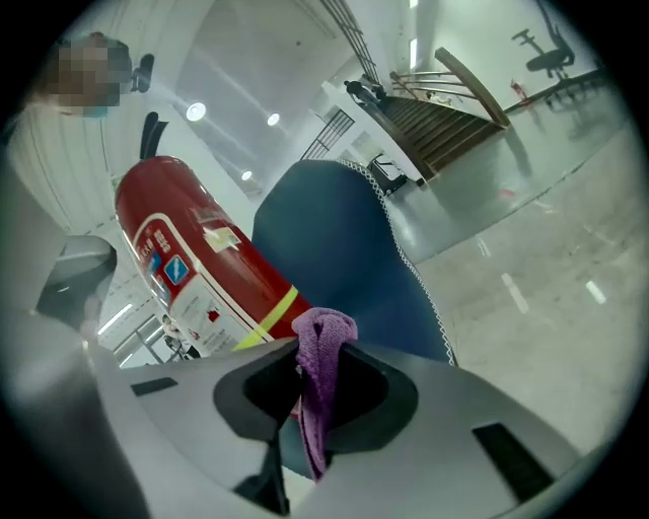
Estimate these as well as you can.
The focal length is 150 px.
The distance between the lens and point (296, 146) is 205.1 inches.
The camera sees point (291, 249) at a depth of 16.4 inches.
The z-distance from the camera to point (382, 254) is 12.3 inches.
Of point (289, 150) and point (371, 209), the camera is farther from point (289, 150).
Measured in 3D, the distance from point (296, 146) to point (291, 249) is 262.7 inches.
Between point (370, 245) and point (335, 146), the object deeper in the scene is point (335, 146).
